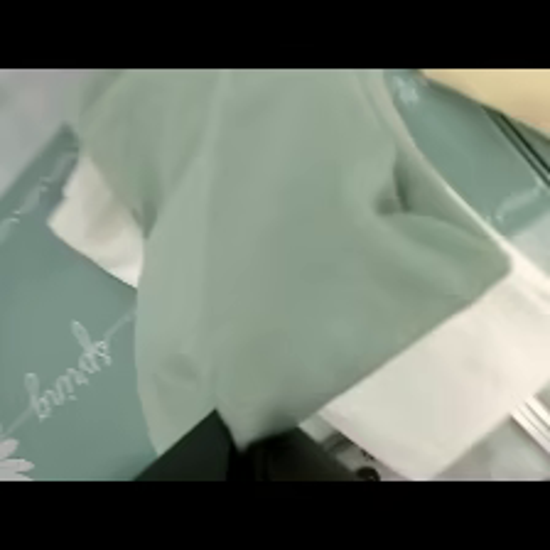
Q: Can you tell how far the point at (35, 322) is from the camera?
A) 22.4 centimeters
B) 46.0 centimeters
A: B
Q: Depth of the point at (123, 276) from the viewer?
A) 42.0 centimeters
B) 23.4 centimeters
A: A
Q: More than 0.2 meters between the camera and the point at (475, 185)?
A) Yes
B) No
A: A
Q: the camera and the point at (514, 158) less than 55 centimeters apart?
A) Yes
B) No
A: A
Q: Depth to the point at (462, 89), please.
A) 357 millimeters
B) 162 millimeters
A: A
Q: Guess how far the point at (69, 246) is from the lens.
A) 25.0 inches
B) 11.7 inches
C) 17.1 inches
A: C
